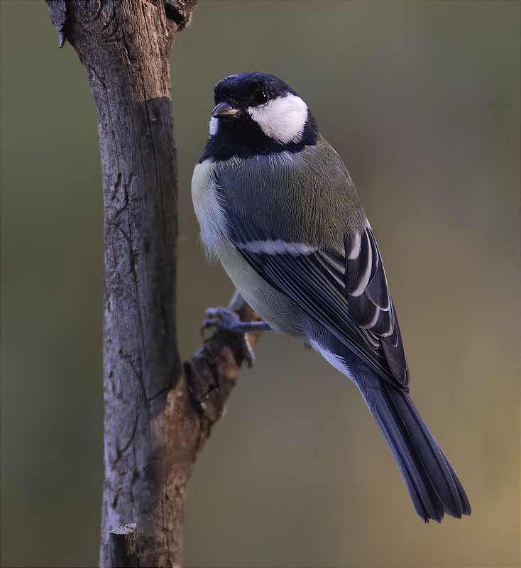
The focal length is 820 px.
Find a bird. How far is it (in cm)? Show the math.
Position in the image: (312, 263)
Edges: (216, 85), (443, 515)
Size in pixels = sqrt((443 - 216)^2 + (515 - 85)^2) = 486 px
Real size: about 13.3 cm
Distance from the camera = focal length * real size / size in pixels = 820 * 13.3 / 486 = 22.4 cm
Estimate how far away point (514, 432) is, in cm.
26.9
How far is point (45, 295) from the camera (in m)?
0.272
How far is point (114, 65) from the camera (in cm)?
19.6
